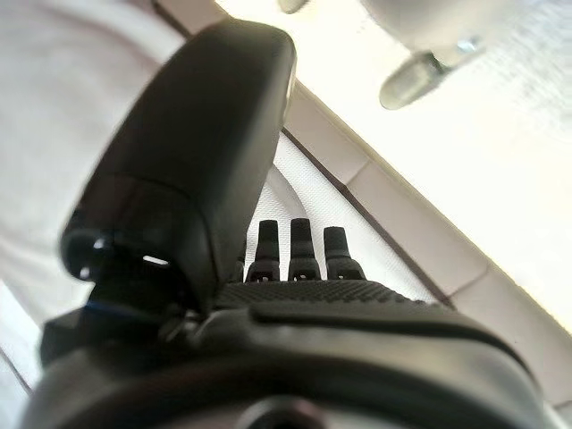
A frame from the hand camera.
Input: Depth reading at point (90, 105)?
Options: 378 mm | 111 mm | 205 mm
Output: 378 mm
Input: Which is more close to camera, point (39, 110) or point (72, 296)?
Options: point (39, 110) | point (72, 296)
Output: point (39, 110)
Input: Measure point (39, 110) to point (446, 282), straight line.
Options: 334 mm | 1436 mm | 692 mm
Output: 692 mm
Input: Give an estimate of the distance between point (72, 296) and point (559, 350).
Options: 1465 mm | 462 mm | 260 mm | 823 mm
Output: 823 mm
